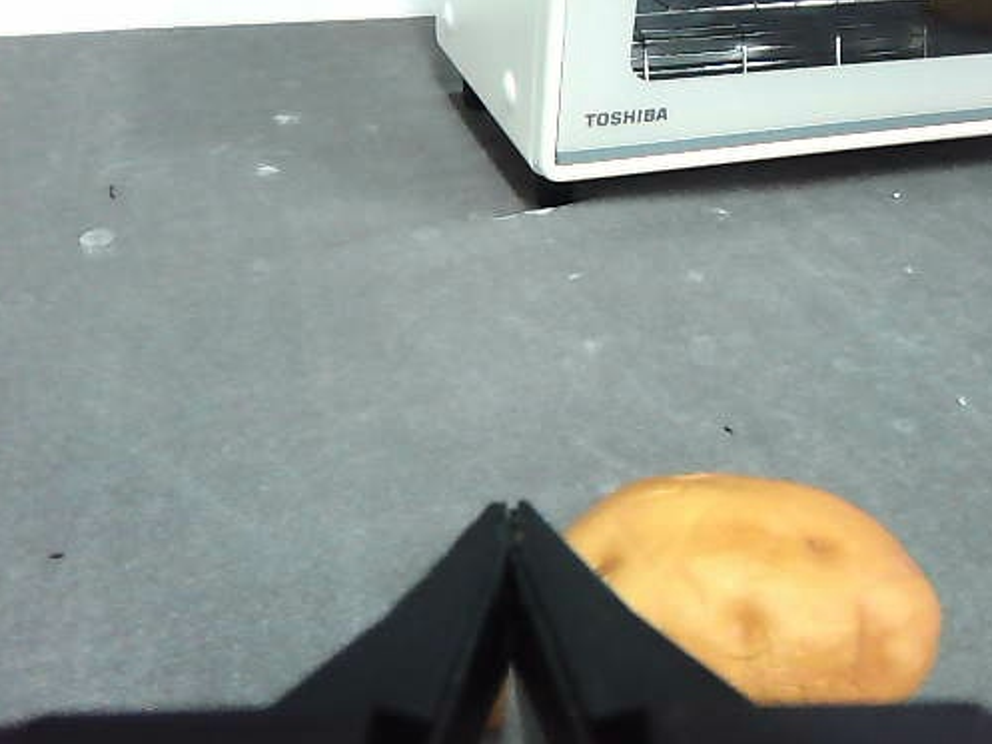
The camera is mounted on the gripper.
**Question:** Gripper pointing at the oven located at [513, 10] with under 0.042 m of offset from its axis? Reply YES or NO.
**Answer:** NO

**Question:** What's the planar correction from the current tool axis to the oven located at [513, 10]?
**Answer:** right 0.2 cm and up 7.1 cm

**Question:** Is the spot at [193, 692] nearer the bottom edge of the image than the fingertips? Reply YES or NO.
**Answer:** YES

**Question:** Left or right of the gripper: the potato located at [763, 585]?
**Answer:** right

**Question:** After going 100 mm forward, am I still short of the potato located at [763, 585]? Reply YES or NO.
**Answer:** NO

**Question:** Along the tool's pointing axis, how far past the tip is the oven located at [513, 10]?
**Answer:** roughly 34.9 cm

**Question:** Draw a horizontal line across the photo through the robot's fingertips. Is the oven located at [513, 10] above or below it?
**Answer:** above

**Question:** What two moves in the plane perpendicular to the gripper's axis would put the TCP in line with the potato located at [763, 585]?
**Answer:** right 5.3 cm and down 4.2 cm

